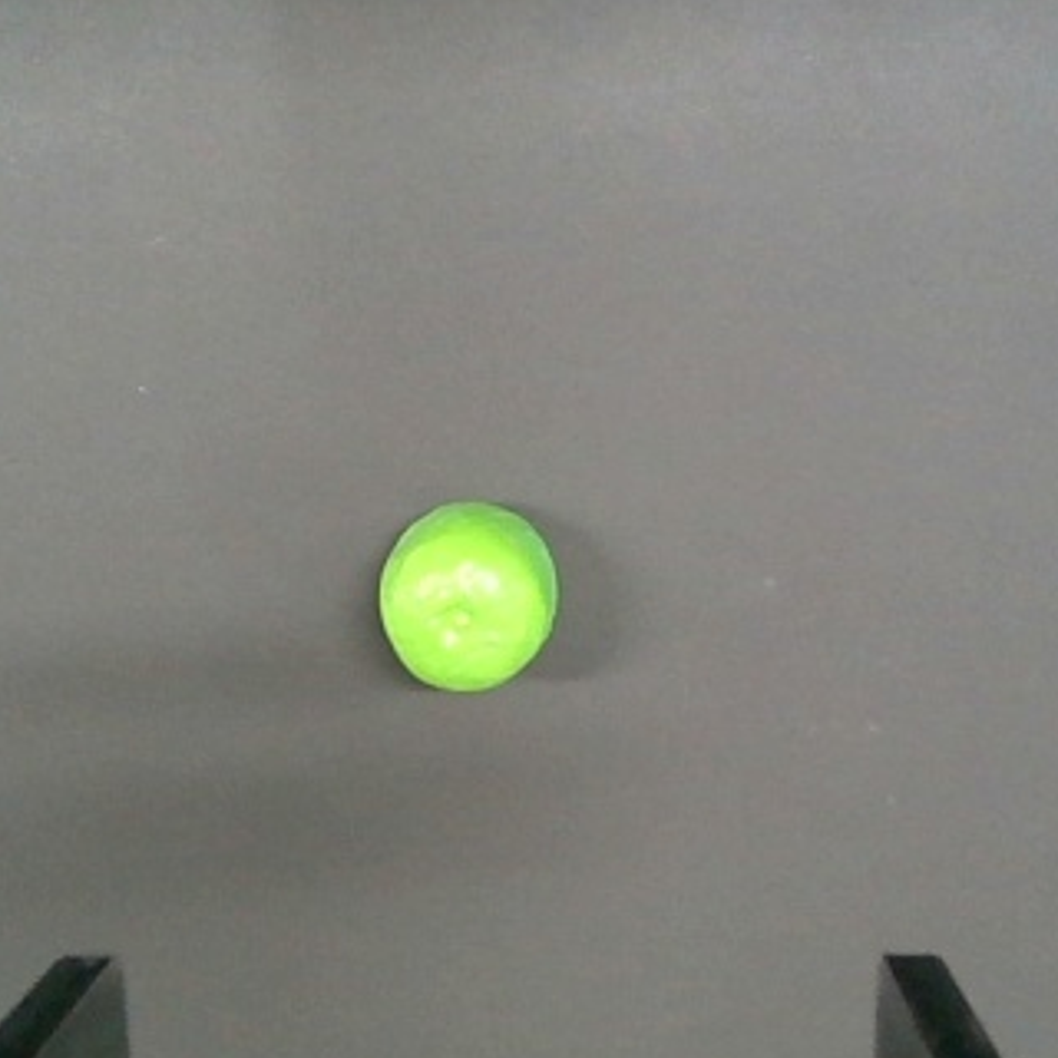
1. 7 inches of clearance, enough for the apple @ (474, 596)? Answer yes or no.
yes
